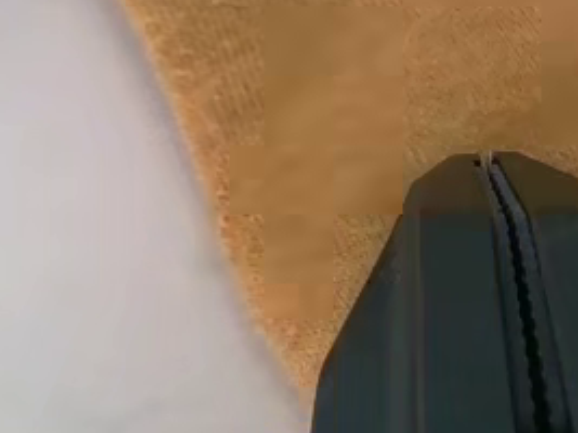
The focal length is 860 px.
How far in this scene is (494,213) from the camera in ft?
0.272

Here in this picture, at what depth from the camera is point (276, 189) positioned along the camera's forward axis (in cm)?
10.2

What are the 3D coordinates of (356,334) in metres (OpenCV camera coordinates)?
(0.006, 0.010, 0.072)

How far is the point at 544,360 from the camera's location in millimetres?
64

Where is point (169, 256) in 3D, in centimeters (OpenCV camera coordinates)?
(-1.4, 0.5, 10.7)

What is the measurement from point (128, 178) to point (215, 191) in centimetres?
1.4

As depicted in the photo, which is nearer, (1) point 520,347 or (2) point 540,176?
(1) point 520,347

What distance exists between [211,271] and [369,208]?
0.021 meters

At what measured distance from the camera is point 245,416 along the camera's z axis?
0.320 ft

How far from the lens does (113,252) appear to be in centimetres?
10.9

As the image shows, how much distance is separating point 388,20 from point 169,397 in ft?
0.175

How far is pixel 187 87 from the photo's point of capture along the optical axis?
0.359ft

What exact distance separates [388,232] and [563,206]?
0.021 metres

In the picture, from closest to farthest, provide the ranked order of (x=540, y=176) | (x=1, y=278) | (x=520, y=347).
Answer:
(x=520, y=347) < (x=540, y=176) < (x=1, y=278)

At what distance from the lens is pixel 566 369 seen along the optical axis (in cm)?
6.2

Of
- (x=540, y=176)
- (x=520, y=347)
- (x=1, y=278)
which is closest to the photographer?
(x=520, y=347)

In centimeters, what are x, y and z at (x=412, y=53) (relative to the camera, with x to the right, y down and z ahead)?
(1.6, -2.1, 10.7)

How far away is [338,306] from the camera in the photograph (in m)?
0.093

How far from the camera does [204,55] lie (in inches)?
4.35

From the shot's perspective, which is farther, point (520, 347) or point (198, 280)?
point (198, 280)

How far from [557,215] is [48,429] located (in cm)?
6.1

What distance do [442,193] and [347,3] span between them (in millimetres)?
36
